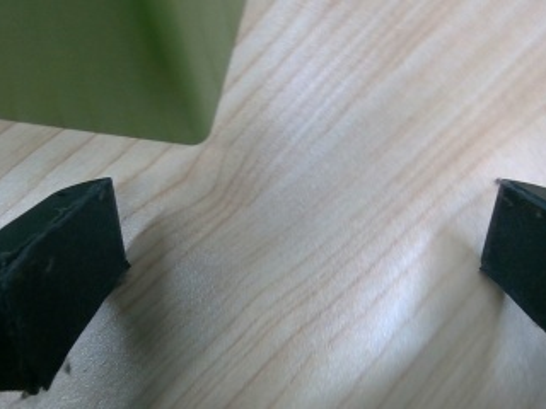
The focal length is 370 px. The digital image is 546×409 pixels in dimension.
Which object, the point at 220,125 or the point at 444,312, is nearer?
the point at 444,312

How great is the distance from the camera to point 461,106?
113mm

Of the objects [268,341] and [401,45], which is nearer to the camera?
[268,341]

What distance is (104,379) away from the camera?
85 millimetres

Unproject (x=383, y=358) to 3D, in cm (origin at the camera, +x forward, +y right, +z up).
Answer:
(8.6, 2.6, -3.6)

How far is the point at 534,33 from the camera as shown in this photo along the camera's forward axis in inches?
4.83

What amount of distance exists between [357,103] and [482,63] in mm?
45

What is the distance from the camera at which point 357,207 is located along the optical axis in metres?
0.100

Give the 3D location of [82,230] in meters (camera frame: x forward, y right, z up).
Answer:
(0.069, -0.036, -0.005)

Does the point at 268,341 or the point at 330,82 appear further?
the point at 330,82

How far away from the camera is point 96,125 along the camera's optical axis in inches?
4.19

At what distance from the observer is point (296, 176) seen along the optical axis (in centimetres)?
10.4

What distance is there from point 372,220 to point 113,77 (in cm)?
7.4

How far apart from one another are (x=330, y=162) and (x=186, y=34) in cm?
5.0

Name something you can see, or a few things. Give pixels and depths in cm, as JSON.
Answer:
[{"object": "green box", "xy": [87, 63], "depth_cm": 8.4}]

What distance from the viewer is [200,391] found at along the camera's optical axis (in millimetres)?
84

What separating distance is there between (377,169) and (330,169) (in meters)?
0.014

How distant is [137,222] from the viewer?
0.099 metres
